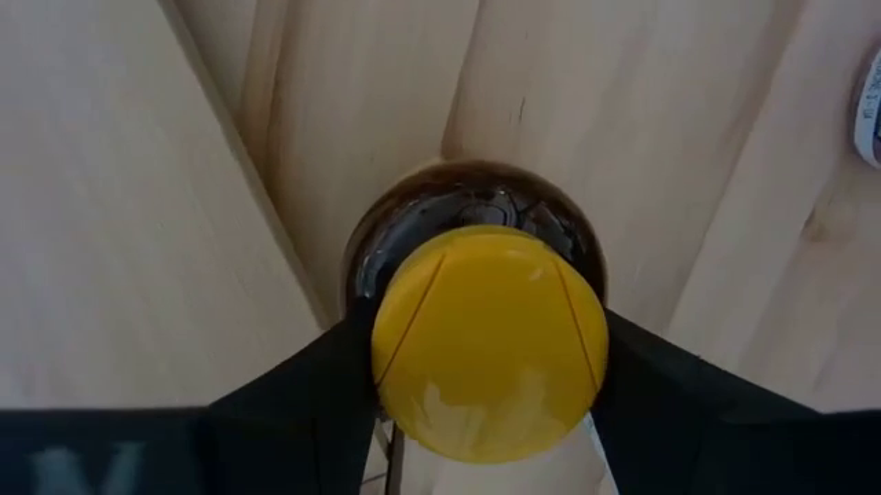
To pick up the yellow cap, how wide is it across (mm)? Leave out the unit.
44

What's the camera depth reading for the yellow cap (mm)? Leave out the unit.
83

